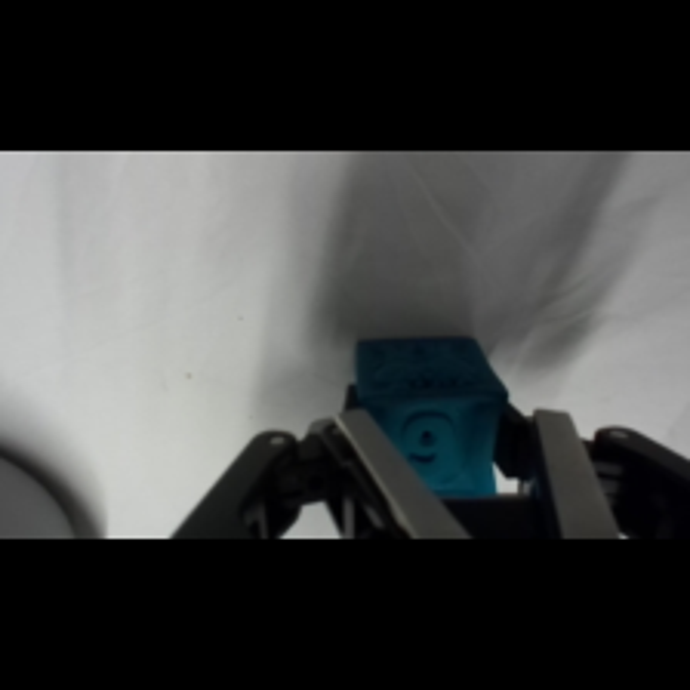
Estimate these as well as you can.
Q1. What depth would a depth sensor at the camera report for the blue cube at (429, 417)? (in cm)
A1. 13.1 cm

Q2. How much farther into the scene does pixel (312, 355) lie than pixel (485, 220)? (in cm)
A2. 2.8 cm

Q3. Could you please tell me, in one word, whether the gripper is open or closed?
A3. Open

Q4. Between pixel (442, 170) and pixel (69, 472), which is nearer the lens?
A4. Pixel (442, 170)

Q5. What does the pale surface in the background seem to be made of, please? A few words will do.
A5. White, slightly creased fabric

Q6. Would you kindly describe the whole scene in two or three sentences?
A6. A robot gripper with dark, jointed fingers reaches in from the bottom of the view, with a teal-blue block between its fingers. The block has raised or carved markings on its faces and sits against a pale, creased surface crossed by soft shadows. Part of a rounded grey object is visible at the lower left, and black bands fill the top and bottom of the picture.

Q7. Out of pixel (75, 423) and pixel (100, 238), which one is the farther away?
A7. Pixel (75, 423)

